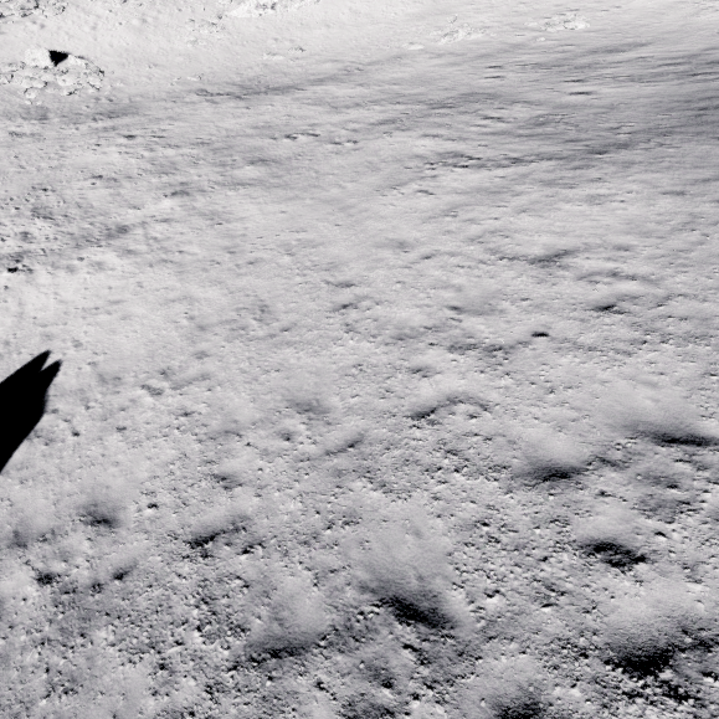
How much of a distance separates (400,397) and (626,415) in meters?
3.64

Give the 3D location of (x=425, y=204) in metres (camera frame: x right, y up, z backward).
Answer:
(2.18, 5.14, -12.97)

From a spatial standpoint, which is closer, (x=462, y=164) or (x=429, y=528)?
(x=429, y=528)

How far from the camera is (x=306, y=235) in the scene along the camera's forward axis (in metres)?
13.4

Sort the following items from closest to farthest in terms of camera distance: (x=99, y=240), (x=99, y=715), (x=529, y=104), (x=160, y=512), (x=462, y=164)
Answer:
1. (x=99, y=715)
2. (x=160, y=512)
3. (x=462, y=164)
4. (x=99, y=240)
5. (x=529, y=104)

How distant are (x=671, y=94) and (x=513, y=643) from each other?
2126cm

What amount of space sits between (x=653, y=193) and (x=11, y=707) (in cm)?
1586

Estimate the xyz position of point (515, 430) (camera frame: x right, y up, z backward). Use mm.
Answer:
(2504, -1126, -6345)

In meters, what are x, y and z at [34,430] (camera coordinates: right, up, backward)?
(-7.80, -1.69, -9.69)

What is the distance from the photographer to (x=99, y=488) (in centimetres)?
796

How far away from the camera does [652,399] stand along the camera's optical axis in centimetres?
601

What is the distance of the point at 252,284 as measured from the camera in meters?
12.1

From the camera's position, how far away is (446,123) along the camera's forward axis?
18.1 metres

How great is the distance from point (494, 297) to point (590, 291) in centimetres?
189

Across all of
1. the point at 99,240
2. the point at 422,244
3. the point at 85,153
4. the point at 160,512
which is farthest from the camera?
the point at 85,153

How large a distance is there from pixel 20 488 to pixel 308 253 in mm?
9119

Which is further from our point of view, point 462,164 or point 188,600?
point 462,164

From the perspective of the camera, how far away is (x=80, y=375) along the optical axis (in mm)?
10930

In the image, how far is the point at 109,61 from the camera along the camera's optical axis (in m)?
35.0

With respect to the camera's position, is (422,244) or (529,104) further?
(529,104)

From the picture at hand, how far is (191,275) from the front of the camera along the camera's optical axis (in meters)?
13.3

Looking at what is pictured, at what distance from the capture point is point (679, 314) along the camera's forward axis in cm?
705

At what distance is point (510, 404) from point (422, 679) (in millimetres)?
4053
